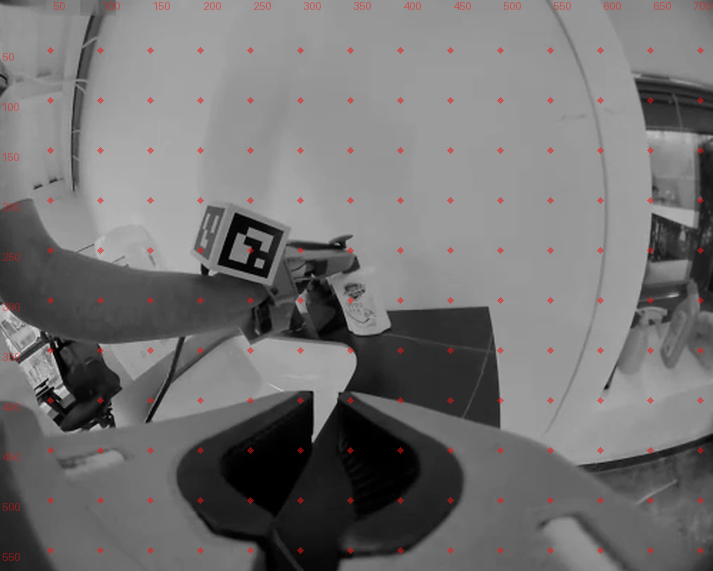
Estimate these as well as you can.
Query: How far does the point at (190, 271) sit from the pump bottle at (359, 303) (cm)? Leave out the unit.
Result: 73.1
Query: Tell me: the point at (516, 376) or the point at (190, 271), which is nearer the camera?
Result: point at (516, 376)
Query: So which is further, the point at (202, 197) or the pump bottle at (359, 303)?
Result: point at (202, 197)
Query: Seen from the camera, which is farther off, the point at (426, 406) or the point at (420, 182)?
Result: point at (420, 182)
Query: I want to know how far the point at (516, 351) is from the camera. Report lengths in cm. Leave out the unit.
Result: 36.7
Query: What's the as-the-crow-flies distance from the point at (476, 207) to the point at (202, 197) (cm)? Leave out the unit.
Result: 65.6
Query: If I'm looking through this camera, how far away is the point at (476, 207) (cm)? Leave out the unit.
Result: 30.1
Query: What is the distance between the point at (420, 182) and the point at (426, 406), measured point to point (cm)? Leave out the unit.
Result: 30.7
